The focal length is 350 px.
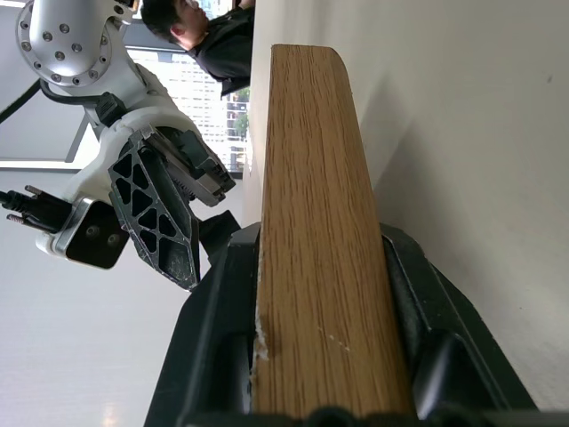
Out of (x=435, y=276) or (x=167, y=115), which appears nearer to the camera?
(x=435, y=276)

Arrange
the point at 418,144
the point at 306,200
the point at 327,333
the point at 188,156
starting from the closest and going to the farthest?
the point at 327,333 < the point at 306,200 < the point at 418,144 < the point at 188,156

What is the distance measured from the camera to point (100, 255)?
0.620 ft

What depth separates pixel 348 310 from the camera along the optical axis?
0.211 feet

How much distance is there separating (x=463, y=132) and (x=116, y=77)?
0.22 metres

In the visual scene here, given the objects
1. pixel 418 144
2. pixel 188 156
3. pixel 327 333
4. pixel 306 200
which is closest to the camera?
pixel 327 333

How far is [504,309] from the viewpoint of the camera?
0.07 m

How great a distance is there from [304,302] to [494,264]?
0.04 m

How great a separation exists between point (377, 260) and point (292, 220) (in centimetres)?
2.0

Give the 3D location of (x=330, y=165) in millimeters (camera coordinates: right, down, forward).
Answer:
(12, -13, 94)

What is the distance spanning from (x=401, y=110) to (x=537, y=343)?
0.08 m

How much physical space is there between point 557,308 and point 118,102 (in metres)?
0.23

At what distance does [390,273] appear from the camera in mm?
72

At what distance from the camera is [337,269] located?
0.227 feet

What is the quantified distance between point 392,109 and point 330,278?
0.08 metres

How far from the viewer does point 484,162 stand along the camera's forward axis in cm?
8.3

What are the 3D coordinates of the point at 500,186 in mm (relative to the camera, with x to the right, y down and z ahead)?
(49, -6, 78)

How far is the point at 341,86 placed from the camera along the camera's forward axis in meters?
0.12

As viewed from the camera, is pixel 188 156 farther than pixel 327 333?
Yes

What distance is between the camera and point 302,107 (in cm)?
11.1

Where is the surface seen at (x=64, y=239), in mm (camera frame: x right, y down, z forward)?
(-113, 13, 179)

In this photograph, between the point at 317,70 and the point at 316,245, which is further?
the point at 317,70

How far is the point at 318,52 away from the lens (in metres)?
0.14
